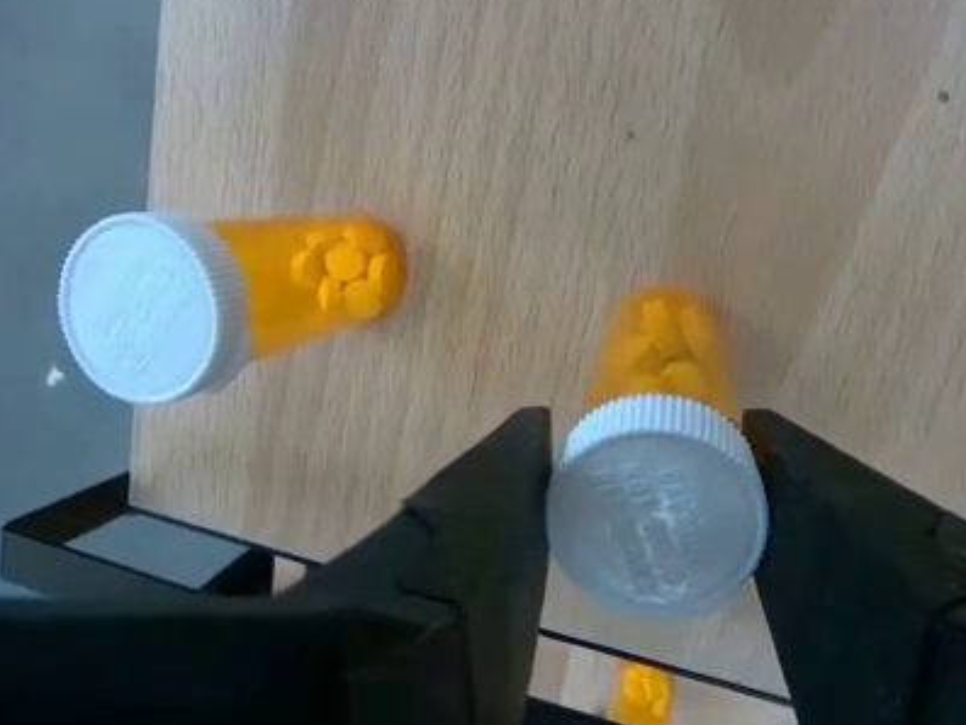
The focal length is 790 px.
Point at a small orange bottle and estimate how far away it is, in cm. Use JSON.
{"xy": [195, 295], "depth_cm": 10.5}
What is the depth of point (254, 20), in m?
0.159
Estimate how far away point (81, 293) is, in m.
0.108
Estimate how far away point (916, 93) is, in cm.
13.0
